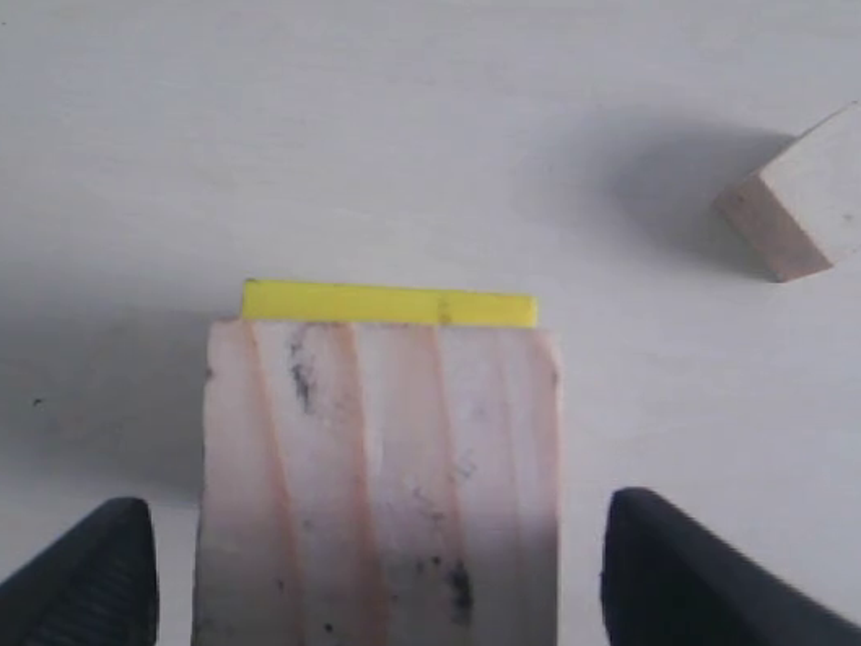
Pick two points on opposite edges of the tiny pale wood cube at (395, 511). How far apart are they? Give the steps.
Real size ≈ 4.8 cm
Edges: (203, 502), (557, 519)
Size in pixels = √((557 - 203)² + (519 - 502)²) = 354 px
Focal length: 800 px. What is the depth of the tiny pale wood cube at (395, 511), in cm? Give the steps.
Depth = focal length × real size / size in pixels = 800 × 4.8 / 354 = 10.8 cm
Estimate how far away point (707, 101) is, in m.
0.302
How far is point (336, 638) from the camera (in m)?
0.107
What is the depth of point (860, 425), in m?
0.288
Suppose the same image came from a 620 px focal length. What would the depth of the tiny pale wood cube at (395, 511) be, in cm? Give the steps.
Depth = focal length × real size / size in pixels = 620 × 4.8 / 354 = 8.4 cm
